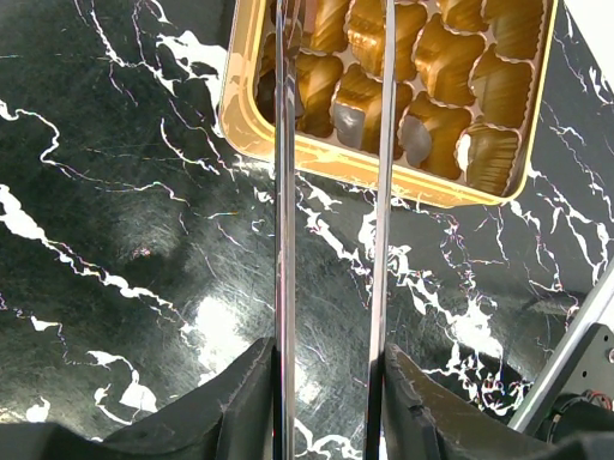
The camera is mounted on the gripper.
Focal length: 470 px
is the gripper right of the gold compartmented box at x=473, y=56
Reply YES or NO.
NO
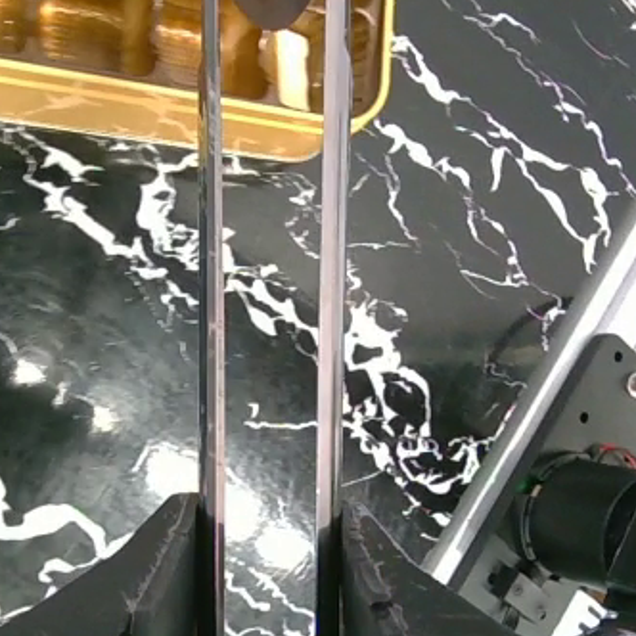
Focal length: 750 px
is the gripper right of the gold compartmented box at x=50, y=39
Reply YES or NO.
YES
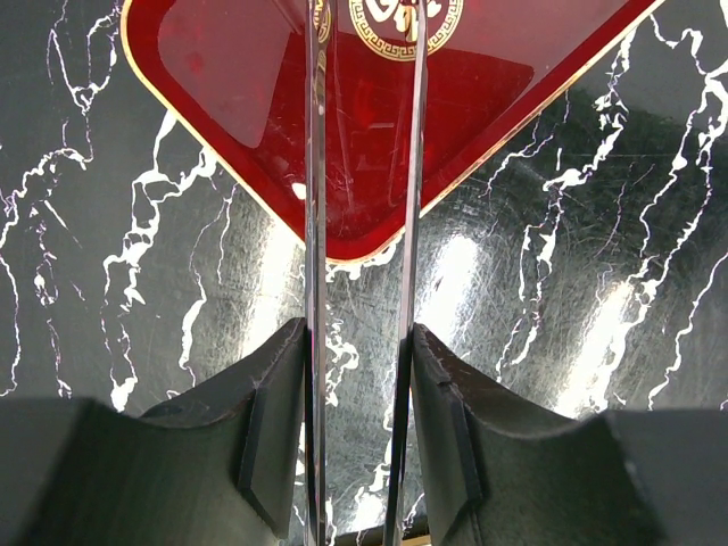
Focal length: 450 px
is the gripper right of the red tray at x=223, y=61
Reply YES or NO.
YES
